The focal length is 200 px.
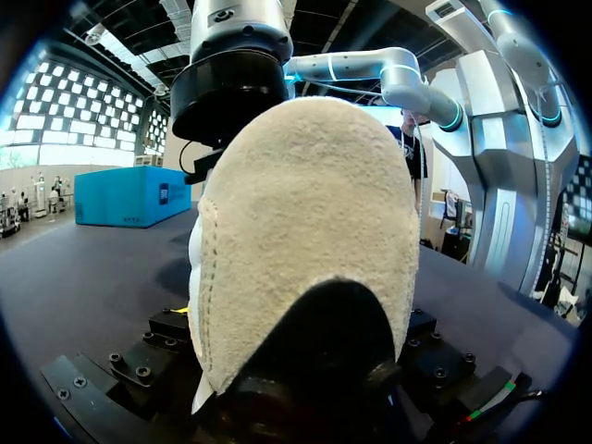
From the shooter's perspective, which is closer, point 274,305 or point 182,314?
point 274,305

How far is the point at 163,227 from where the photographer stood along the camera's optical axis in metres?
0.379

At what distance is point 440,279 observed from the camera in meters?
0.214

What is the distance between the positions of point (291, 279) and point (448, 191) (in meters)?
3.205

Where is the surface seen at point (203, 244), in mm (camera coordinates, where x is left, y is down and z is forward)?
(23, 5, 45)

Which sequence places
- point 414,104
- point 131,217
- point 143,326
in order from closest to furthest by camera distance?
1. point 143,326
2. point 131,217
3. point 414,104

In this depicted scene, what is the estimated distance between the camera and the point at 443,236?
7.271ft

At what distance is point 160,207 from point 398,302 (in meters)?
0.532

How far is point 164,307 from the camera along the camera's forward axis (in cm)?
12.8

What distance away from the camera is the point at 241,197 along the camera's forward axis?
0.046 metres

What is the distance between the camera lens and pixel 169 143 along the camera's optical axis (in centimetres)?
213.5

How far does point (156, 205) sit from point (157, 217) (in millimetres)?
31

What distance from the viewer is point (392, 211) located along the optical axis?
1.88 inches

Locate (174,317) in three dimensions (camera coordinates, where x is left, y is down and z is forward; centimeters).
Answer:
(5.1, 3.9, 6.5)

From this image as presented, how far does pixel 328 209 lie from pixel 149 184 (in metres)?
0.463

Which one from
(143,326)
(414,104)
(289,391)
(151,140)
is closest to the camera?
(289,391)

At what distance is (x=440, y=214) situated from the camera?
7.599 ft

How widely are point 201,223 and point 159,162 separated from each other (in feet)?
13.993

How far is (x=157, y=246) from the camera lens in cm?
25.9

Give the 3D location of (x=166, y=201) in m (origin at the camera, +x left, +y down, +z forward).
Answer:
(0.352, -0.070, 0.452)

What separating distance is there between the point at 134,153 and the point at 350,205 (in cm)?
601.3

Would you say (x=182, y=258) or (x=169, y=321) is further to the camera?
(x=182, y=258)

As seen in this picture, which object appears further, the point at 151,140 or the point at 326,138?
the point at 151,140
